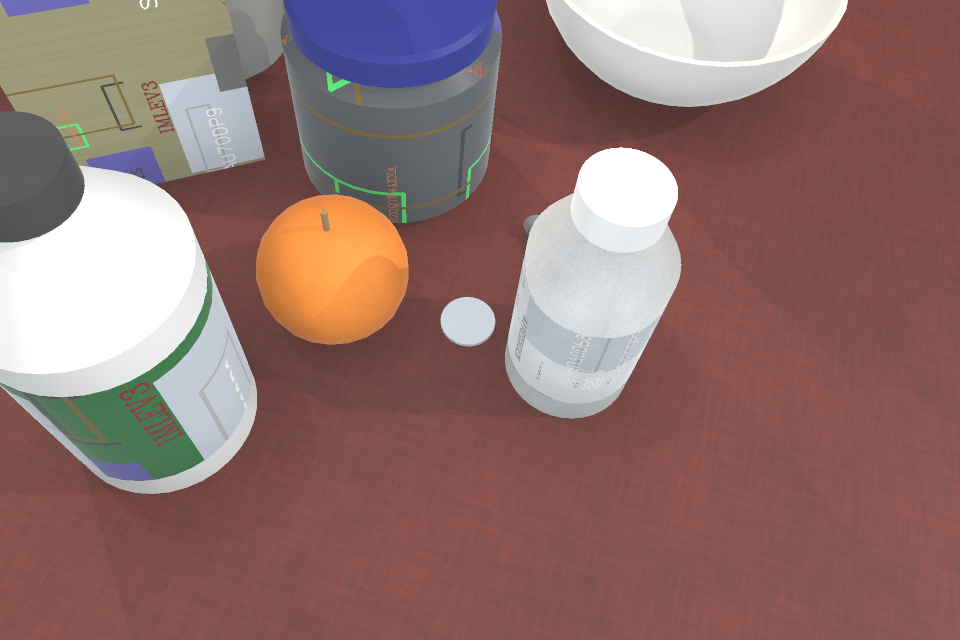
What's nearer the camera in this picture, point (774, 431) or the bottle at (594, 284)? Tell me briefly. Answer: Looks like the bottle at (594, 284).
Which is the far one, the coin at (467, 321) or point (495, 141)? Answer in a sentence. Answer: Point (495, 141) is further.
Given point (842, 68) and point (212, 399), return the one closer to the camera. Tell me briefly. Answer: Should be point (212, 399).
